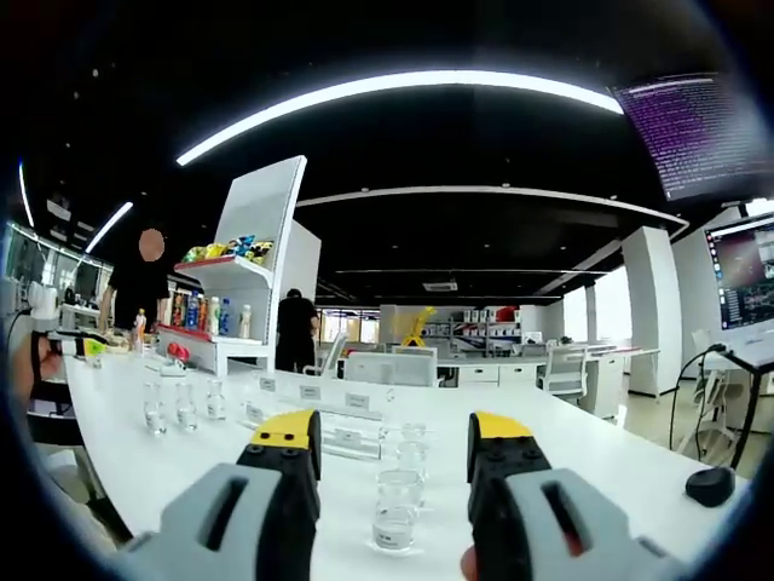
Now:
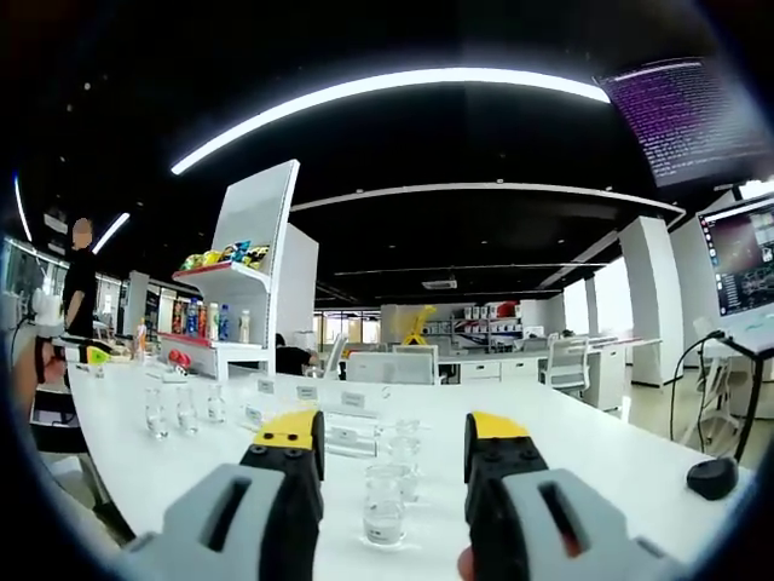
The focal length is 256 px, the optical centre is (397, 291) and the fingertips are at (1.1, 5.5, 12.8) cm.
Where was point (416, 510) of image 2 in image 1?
[426, 515]
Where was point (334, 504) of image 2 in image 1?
[338, 506]
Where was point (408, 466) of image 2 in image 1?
[417, 472]
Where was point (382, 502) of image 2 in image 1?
[393, 508]
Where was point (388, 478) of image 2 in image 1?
[399, 485]
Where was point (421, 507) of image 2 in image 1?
[429, 512]
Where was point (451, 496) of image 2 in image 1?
[457, 501]
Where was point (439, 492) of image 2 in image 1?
[442, 495]
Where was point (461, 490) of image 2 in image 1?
[463, 492]
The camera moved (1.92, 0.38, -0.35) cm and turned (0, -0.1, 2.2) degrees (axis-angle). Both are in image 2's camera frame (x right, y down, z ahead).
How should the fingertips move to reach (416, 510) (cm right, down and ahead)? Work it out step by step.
Same point in image 1: (426, 515)
Lens distortion: too large to triangulate
Depth ≈ 22.5 cm
Right of the camera ≈ 2.3 cm
Down from the camera ≈ 26.5 cm
Offset = (right, down, depth) - fingertips = (2.3, 26.5, 22.5) - (1.1, 5.5, 12.8) = (1.2, 21.0, 9.7) cm
Is that point where the fingertips would close? no
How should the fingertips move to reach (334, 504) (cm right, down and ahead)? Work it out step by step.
Same point in image 1: (338, 506)
Lens distortion: too large to triangulate
Depth ≈ 23.1 cm
Right of the camera ≈ -7.9 cm
Down from the camera ≈ 26.7 cm
Offset = (right, down, depth) - fingertips = (-7.9, 26.7, 23.1) - (1.1, 5.5, 12.8) = (-9.0, 21.2, 10.3) cm
Is that point where the fingertips would close? no
